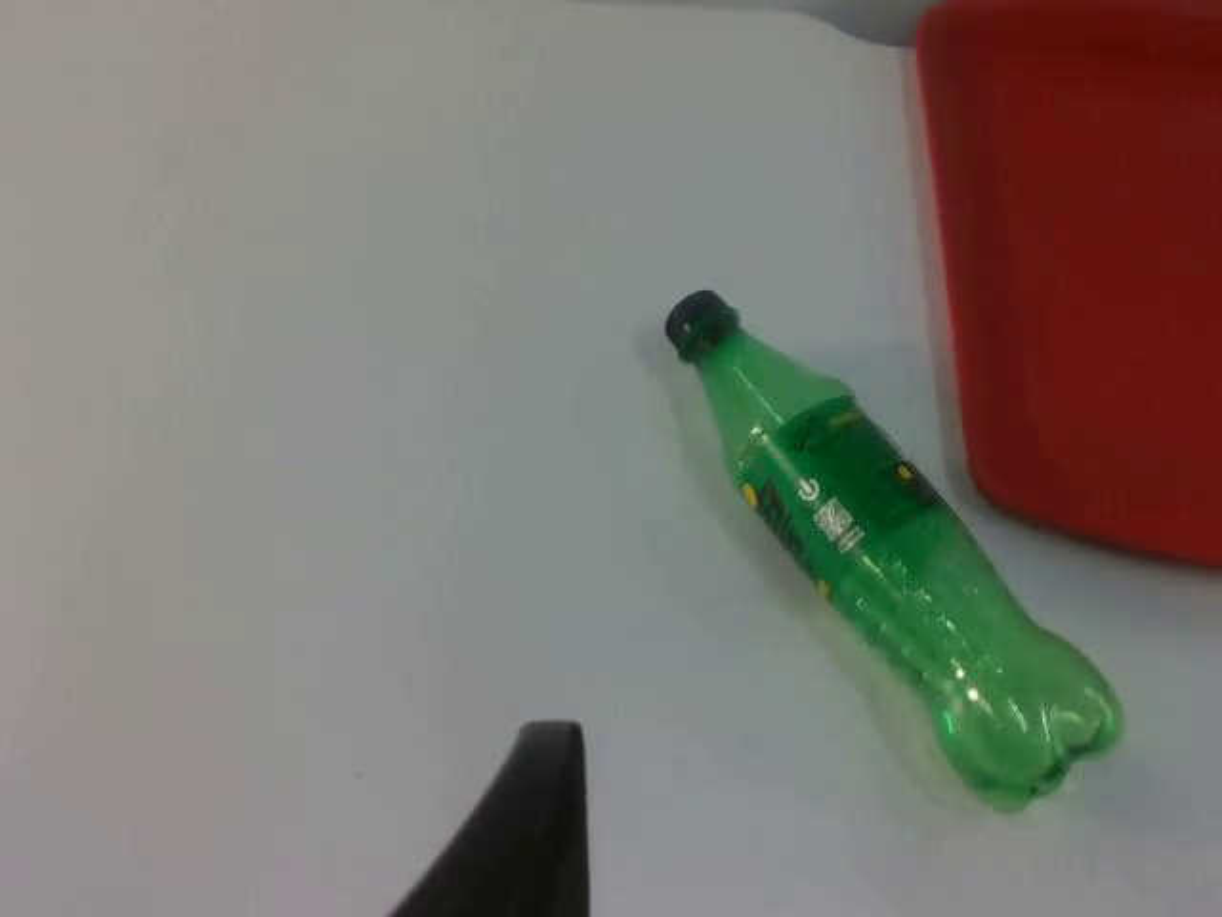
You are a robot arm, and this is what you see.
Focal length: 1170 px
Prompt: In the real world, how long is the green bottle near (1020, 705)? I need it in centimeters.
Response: 23.7 centimeters

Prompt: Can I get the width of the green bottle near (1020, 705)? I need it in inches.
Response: 2.1 inches

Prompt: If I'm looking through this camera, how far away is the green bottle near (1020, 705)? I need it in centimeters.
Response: 40.3 centimeters

